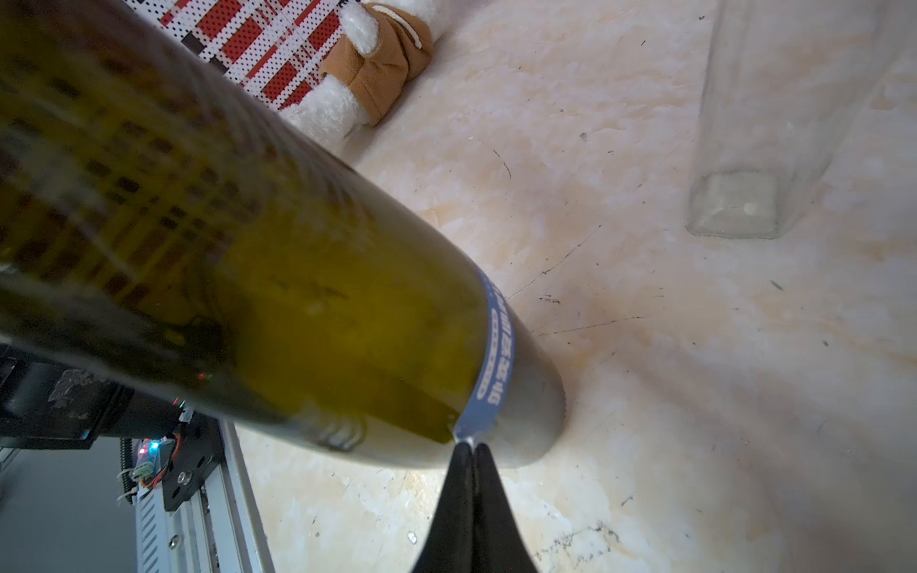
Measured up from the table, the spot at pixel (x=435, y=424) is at 145 mm.
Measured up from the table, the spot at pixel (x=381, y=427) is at 159 mm.
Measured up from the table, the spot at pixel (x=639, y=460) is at 0 mm.
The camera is 231 mm above the table.
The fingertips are 133 mm off the table.
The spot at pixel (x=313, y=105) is 76 mm above the table.
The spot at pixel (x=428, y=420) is 148 mm above the table.
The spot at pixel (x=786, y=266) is 0 mm above the table.
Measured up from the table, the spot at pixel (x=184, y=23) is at 182 mm.
